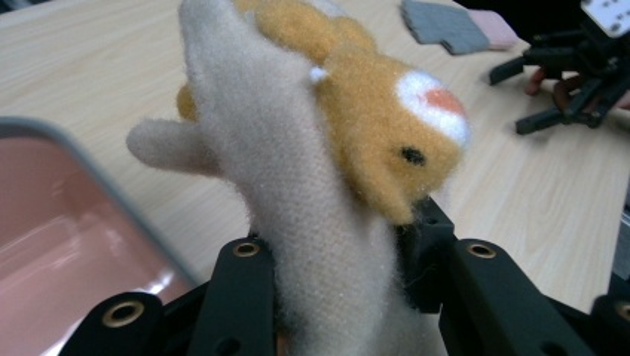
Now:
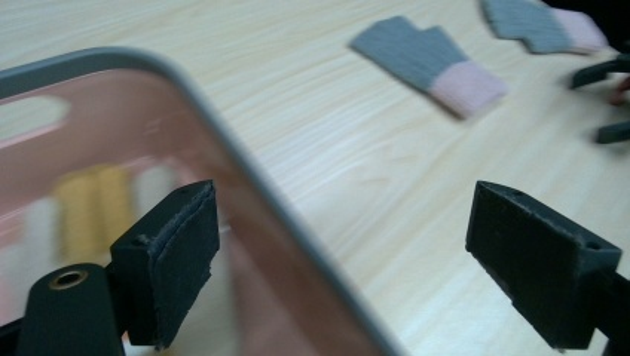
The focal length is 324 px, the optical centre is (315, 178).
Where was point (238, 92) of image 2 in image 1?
hidden
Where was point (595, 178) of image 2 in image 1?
[520, 168]
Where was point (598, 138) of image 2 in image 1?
[517, 131]
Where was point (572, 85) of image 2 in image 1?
[491, 82]
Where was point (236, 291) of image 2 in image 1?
hidden
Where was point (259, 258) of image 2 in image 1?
hidden
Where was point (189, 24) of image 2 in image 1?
[104, 68]
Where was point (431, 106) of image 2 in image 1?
hidden
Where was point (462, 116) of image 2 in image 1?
hidden
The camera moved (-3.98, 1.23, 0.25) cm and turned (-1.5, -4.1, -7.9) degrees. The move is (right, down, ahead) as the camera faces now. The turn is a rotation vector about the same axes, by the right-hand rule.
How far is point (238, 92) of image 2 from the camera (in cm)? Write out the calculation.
Match in image 1: hidden, so can't triangulate
Estimated depth ≈ 28.1 cm
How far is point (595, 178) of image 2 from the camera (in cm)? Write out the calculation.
Match in image 1: (520, 168)
Lens distortion: small
Without the rotation = (520, 168) rotated by (1.5, 4.1, 7.9) degrees = (554, 190)
Parallax in x = 554 - 595 = -41 px
Pixels from centre = 554 - 315 = 239 px
Depth = (focal length · move right - pixels from centre · move ahead) / parallax = (324 · (-3.98) - 239 · 0.25) / (-41) = (-1289.52 - 59.75) / (-41) = -1349.27 / (-41) = 32.9 cm
